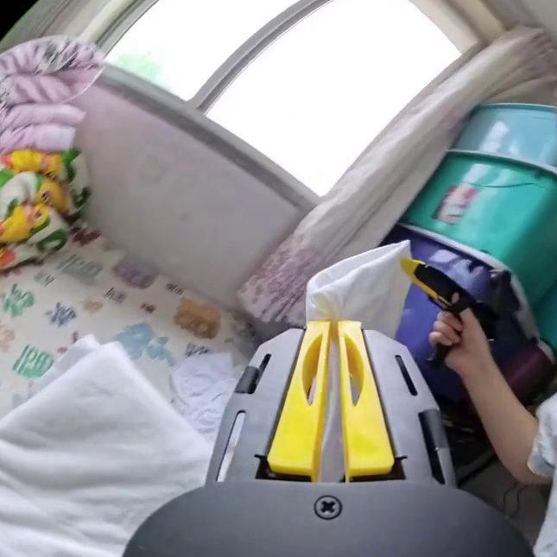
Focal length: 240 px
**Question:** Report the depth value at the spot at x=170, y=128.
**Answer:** Maybe 840 mm.

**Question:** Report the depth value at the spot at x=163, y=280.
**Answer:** Maybe 986 mm.

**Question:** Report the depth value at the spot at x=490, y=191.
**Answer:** Maybe 448 mm.

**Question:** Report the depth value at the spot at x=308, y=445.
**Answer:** Maybe 58 mm.

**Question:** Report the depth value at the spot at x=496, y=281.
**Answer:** Maybe 375 mm.

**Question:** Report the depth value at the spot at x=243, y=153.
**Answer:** Maybe 894 mm.

